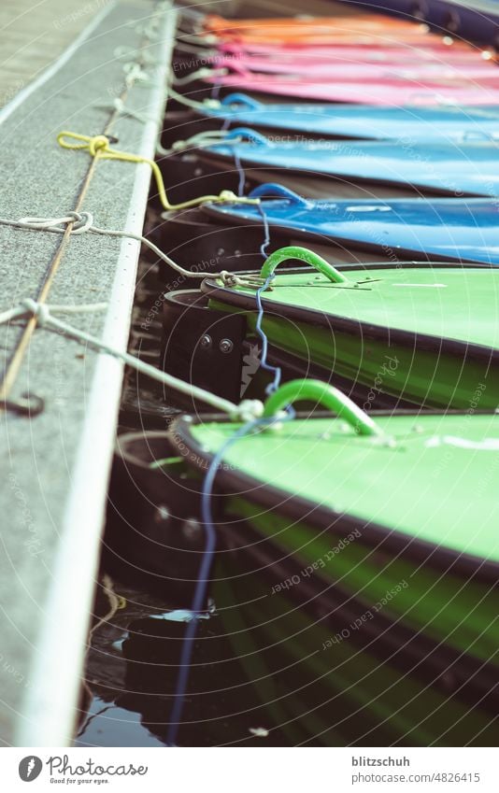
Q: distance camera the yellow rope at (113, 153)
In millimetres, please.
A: 3987 millimetres
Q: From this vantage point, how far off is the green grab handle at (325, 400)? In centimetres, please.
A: 255.6 centimetres
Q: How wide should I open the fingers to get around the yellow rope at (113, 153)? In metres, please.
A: 0.010 metres
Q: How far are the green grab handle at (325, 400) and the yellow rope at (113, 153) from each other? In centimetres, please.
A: 160.4 centimetres
